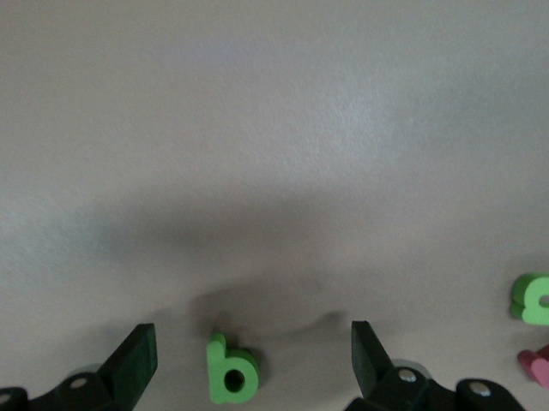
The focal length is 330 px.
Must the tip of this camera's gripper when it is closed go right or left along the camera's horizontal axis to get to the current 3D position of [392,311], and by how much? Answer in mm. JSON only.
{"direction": "right", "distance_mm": 68}

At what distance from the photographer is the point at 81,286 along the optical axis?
0.164 meters

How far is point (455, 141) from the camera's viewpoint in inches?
6.11

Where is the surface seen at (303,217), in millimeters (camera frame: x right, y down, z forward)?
(13, 5, 159)

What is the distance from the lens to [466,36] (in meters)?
0.151

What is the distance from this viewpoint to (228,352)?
0.164 metres

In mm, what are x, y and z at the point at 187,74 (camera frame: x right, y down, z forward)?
(-42, -62, 154)

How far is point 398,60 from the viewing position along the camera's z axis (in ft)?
0.500

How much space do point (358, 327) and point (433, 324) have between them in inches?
1.96

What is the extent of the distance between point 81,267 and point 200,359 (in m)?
0.075

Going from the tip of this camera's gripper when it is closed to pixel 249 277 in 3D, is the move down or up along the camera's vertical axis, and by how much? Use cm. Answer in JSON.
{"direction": "up", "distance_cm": 2.5}

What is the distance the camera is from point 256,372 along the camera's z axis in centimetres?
16.1

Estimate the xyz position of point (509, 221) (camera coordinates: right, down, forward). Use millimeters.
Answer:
(112, 7, 158)

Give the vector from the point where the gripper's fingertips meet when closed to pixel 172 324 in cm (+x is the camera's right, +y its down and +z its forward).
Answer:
(-4.1, -0.1, 0.1)

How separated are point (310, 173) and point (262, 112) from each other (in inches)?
1.44

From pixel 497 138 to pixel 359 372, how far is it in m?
0.124

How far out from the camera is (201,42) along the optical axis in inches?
6.03

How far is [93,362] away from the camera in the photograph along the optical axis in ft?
0.548

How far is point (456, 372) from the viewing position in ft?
0.542

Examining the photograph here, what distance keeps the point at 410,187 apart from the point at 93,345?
0.176 meters

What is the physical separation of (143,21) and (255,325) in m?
0.154

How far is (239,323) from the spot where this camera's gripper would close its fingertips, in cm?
0.8
